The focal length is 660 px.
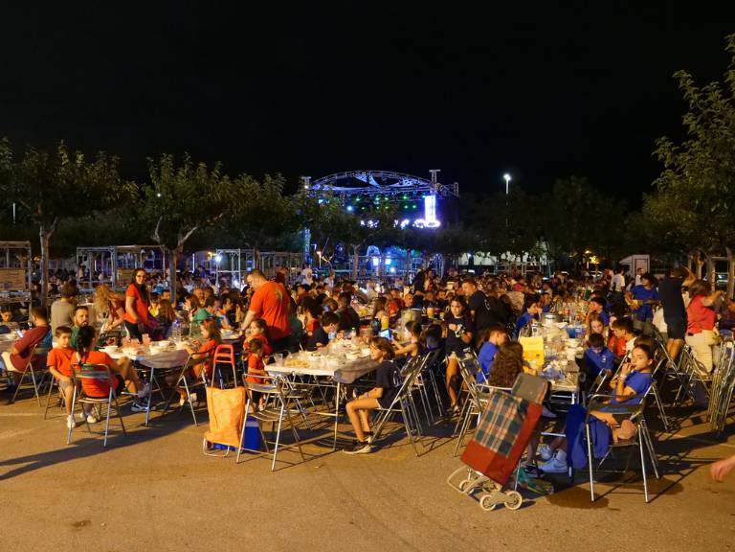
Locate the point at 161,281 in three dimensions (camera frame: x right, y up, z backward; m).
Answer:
(-7.27, -0.19, -23.25)

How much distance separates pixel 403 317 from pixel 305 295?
1.90m

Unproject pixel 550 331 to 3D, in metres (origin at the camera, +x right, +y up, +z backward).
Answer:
(2.83, -0.85, -10.16)

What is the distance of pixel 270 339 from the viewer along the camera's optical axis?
8.28 meters

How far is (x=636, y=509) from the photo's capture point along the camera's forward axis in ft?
16.2

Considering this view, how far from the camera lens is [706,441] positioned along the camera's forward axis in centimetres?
677

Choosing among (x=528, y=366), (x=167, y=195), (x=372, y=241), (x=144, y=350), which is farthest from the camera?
(x=372, y=241)

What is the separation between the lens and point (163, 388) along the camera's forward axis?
8750 mm

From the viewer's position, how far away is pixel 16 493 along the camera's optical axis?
5.26 metres

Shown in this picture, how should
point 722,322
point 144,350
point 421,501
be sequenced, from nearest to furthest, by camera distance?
point 421,501, point 144,350, point 722,322

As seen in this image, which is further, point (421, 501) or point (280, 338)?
point (280, 338)

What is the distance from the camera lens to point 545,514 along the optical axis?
15.9 feet

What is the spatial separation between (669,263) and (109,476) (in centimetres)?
4372

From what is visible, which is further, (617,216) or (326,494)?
(617,216)

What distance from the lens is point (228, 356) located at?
7551mm

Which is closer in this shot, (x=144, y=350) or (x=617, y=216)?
(x=144, y=350)

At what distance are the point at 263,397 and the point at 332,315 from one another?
5.93ft

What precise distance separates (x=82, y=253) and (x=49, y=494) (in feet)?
68.8

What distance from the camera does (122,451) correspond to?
6.38 meters

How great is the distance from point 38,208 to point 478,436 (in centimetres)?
1302

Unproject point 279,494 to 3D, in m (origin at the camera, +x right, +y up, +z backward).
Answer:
(-0.70, -1.73, -5.24)

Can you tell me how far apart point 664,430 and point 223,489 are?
478 cm

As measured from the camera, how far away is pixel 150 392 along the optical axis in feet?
25.1
